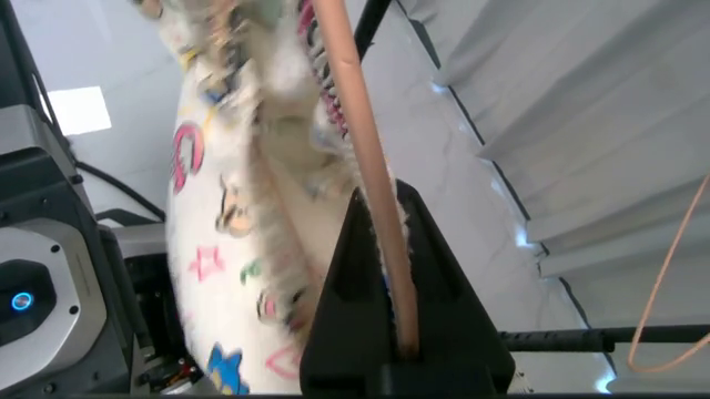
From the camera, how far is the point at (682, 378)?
around 116 cm
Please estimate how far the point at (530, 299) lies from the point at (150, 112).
around 157 cm
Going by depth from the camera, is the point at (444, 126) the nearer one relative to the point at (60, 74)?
no
